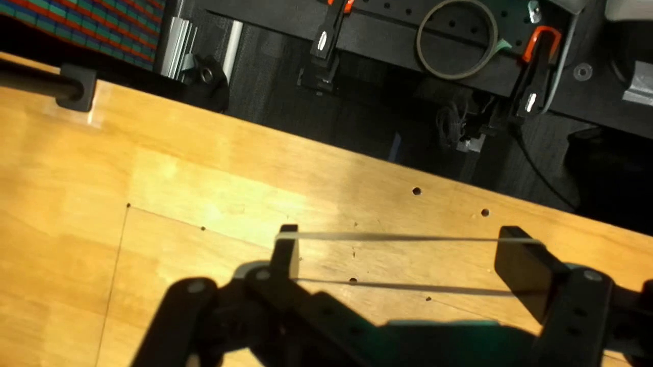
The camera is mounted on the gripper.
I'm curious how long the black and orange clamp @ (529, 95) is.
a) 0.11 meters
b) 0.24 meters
a
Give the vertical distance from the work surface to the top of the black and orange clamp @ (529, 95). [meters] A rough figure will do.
0.03 meters
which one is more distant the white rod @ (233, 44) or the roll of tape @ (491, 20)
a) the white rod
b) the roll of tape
a
